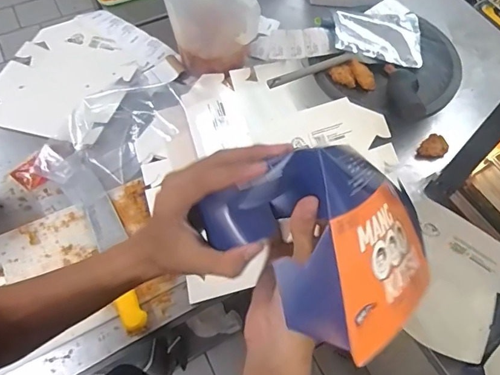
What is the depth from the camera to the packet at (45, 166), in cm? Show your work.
Opposite edges: (22, 188), (72, 148)
Actual size across the view ≈ 12.4 cm
Apparent size = √((72 - 22)² + (188 - 148)²) = 64 px
Focal length ≈ 420 px
Depth = focal length · actual size / apparent size = 420 · 12.4 / 64 = 81.4 cm
